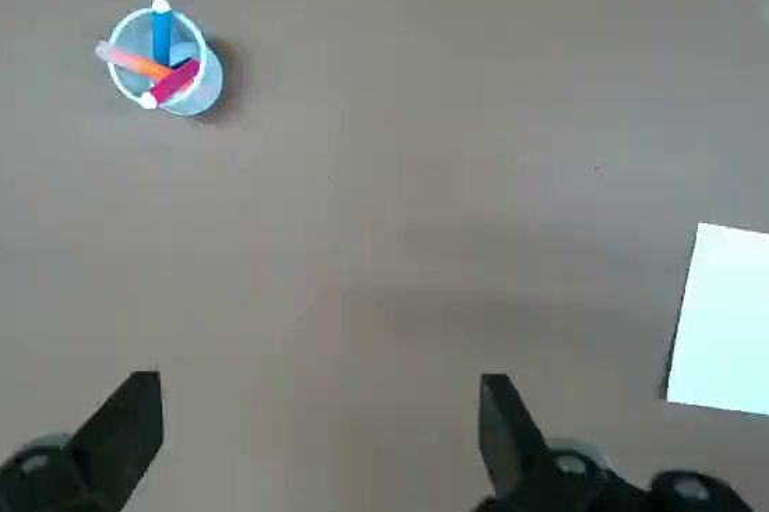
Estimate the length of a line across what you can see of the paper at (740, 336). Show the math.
Physical size: about 21.1 cm
Opposite edges: (730, 410), (756, 233)
Size in pixels = sqrt((756 - 730)^2 + (410 - 233)^2) = 179 px
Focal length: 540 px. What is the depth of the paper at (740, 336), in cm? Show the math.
Distance = focal length * physical size / size in pixels = 540 * 21.1 / 179 = 63.7 cm
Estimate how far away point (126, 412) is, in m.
0.118
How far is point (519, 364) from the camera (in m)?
0.623
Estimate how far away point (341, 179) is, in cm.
60.3
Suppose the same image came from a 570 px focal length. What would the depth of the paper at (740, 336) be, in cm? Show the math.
Distance = focal length * physical size / size in pixels = 570 * 21.1 / 179 = 67.2 cm
